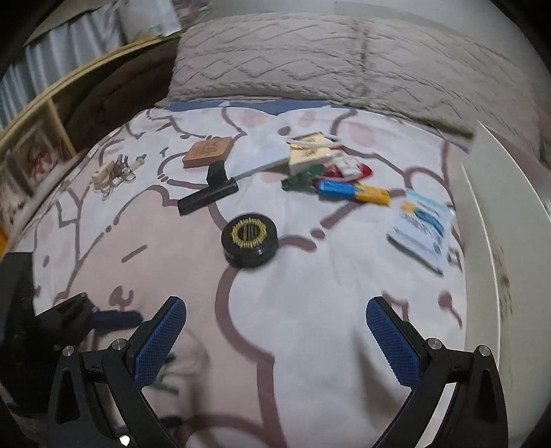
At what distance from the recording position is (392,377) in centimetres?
10.9

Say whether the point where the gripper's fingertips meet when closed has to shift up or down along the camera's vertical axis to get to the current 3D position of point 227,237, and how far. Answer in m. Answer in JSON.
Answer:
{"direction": "up", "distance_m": 0.036}

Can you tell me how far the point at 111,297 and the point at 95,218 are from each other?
170 mm

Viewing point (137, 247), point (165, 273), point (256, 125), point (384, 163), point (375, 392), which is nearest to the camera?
point (375, 392)

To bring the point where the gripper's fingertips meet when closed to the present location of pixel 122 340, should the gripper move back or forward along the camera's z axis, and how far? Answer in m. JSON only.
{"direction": "back", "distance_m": 0.066}

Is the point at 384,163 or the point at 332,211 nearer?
the point at 332,211

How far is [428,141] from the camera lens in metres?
0.25

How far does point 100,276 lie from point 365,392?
0.28m

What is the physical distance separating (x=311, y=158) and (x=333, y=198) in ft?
0.18

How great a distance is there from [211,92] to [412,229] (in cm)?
66.1

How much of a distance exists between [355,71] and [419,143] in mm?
360

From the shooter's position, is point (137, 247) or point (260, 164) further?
point (260, 164)

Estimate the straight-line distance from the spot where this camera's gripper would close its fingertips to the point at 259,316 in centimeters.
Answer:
3.3

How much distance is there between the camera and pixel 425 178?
231mm

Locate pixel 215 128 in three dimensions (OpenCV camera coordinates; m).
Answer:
(-0.122, -0.215, 0.368)

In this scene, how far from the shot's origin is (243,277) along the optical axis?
17.2 centimetres

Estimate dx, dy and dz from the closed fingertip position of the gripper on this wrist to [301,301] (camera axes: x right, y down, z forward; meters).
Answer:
(0.017, 0.011, 0.024)

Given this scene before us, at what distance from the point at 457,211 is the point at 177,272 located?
323 millimetres

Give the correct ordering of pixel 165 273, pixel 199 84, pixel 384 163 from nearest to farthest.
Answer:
pixel 165 273
pixel 384 163
pixel 199 84

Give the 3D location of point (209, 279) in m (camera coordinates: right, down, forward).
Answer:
(-0.059, 0.036, 0.174)

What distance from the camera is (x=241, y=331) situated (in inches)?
5.67

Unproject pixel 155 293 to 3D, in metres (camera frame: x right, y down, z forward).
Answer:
(-0.113, 0.052, 0.169)

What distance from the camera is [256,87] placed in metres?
0.49

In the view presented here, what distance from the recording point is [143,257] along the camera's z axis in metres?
0.20

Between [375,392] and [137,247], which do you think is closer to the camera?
[375,392]

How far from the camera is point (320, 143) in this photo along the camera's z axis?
23.8 cm

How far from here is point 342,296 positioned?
0.15 meters
